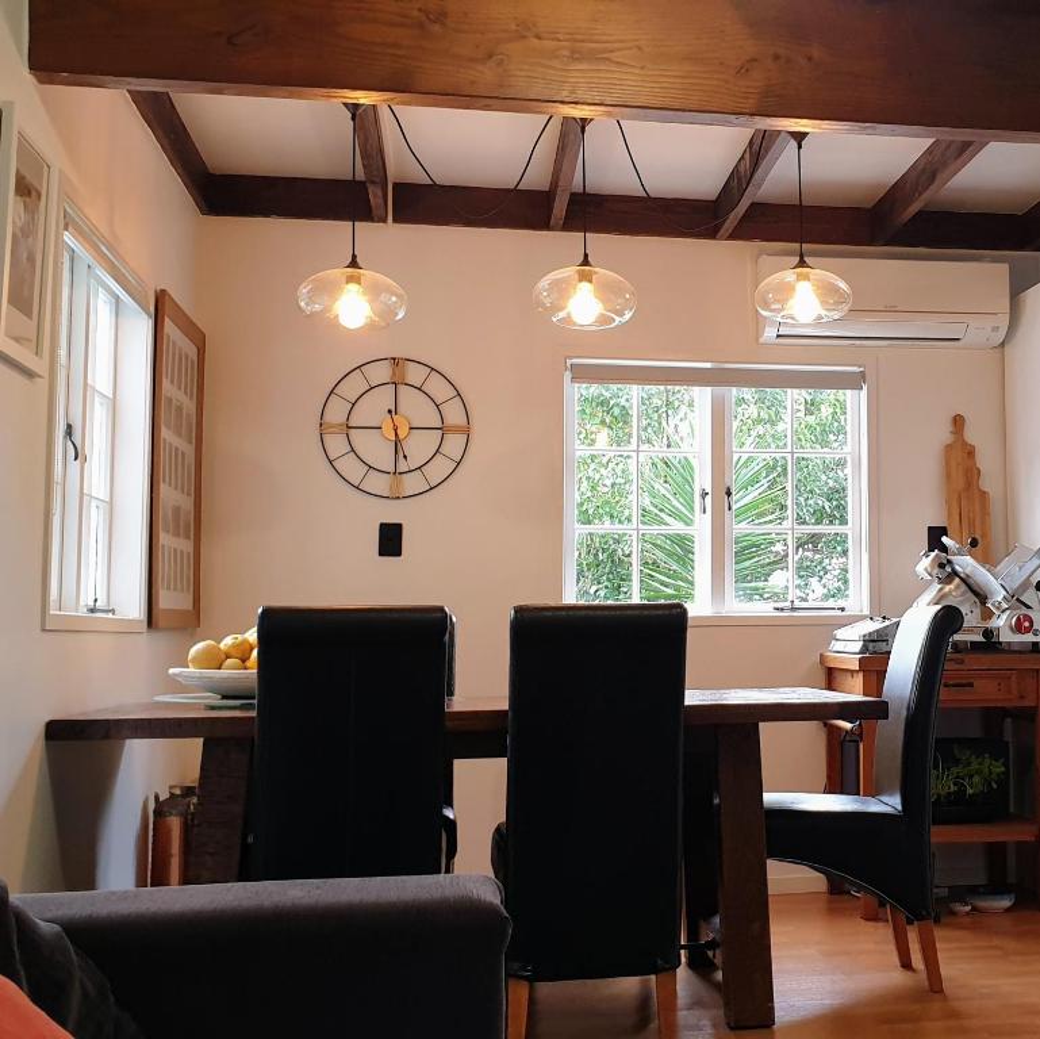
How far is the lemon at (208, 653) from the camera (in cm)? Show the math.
Edge pixels: (187, 655), (225, 655)
Actual size ~ 9.1 cm
Size in pixels = 225 - 187 = 38 px
Focal length ~ 1100 px
Distance from the camera = focal length * actual size / size in pixels = 1100 * 9.1 / 38 = 263.4 cm
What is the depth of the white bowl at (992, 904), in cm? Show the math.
Edge pixels: (969, 902), (1014, 902)
Actual size ~ 15.8 cm
Size in pixels = 1014 - 969 = 45 px
Distance from the camera = focal length * actual size / size in pixels = 1100 * 15.8 / 45 = 386.2 cm
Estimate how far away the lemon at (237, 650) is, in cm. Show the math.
Edge pixels: (220, 647), (254, 647)
Actual size ~ 8.3 cm
Size in pixels = 254 - 220 = 34 px
Distance from the camera = focal length * actual size / size in pixels = 1100 * 8.3 / 34 = 268.5 cm
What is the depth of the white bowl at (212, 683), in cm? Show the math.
Edge pixels: (168, 675), (257, 679)
Actual size ~ 21.1 cm
Size in pixels = sqrt((257 - 168)**2 + (679 - 675)**2) = 89 px
Distance from the camera = focal length * actual size / size in pixels = 1100 * 21.1 / 89 = 260.8 cm
